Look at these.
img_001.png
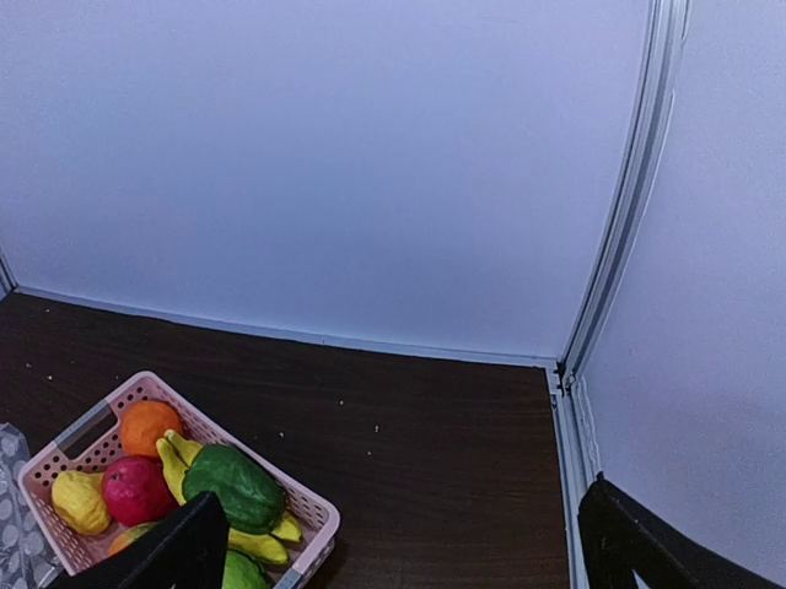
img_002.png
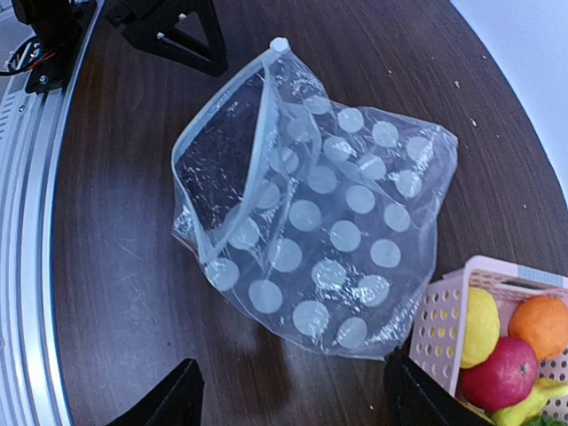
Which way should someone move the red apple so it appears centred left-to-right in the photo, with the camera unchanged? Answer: left
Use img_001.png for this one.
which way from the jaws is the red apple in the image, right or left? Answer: left
